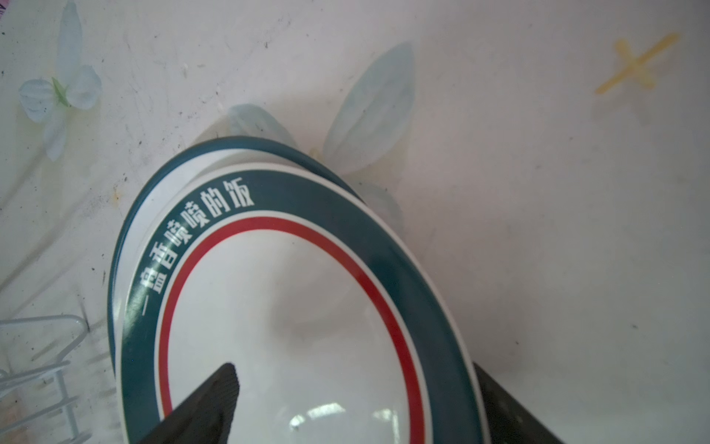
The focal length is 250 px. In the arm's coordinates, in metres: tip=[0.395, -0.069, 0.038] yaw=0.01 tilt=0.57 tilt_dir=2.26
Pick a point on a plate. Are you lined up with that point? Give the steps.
Plate: at (284, 287)
Spot straight below the gripper: (365, 346)
Offset right in the picture ~ -0.034 m
Offset up in the picture ~ 0.027 m
Picture right, in the arm's axes = (cos(yaw), sin(yaw)) = (cos(0.01), sin(0.01)) = (1.000, 0.010)
Picture up, in the arm's axes = (-sin(yaw), cos(yaw)) = (-0.010, 1.000)
Move = offset right * picture right + offset up * picture up = -0.034 * (1.000, 0.010) + 0.027 * (-0.010, 1.000) = (-0.034, 0.027) m
Target = tip + move = (0.395, -0.069) + (-0.034, 0.027) = (0.361, -0.042) m
Length of the move = sqrt((-0.034)**2 + 0.027**2) = 0.043 m
Lined up (within 0.02 m)? 0.043 >= 0.02, so no
